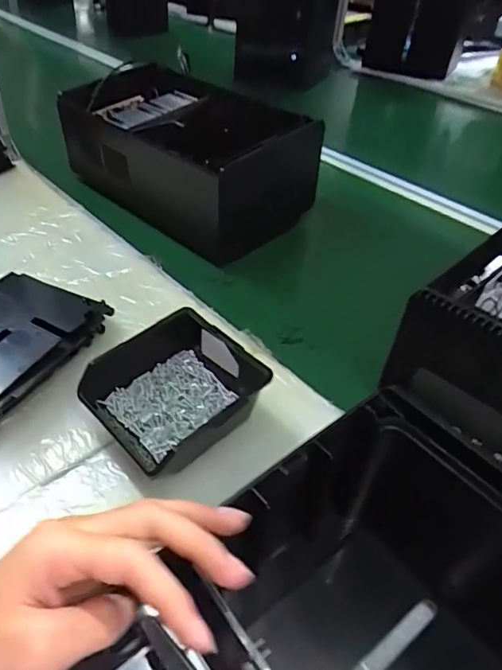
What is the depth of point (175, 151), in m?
0.67
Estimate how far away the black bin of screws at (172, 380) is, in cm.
45.4
